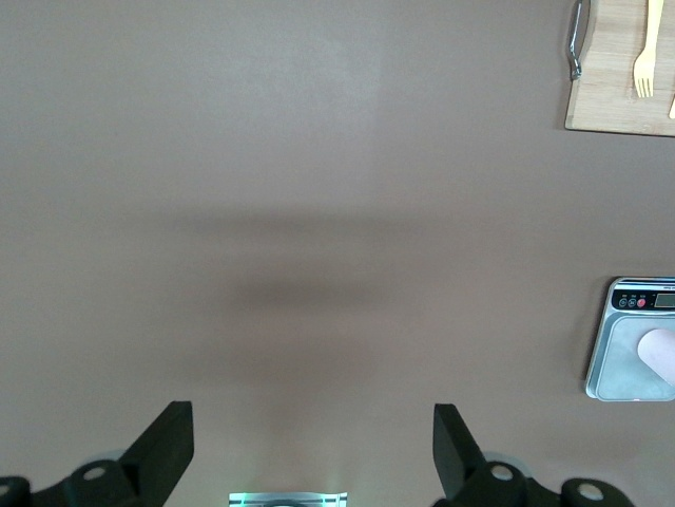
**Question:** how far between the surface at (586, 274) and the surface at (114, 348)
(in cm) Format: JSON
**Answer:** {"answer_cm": 69.2}

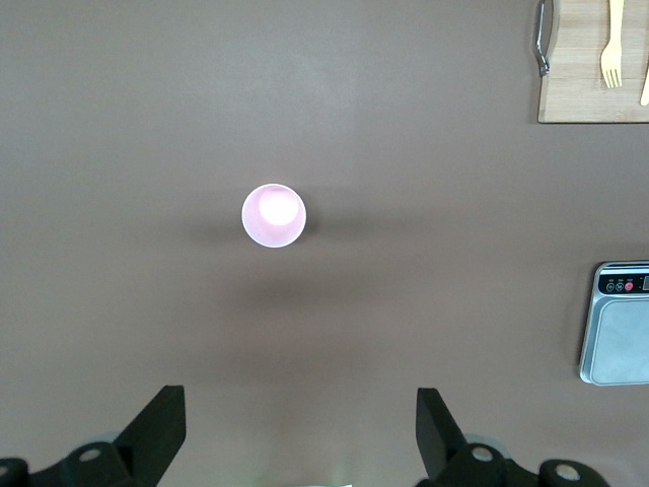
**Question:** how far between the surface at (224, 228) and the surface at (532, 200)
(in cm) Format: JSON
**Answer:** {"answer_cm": 44.3}

